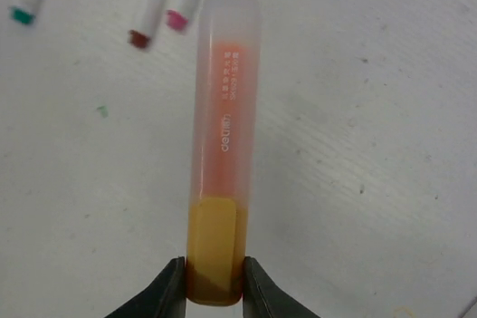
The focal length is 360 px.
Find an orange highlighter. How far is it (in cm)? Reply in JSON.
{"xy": [229, 37], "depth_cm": 11.9}
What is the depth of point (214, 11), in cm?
11.8
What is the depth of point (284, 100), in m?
0.202
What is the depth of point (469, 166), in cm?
19.5
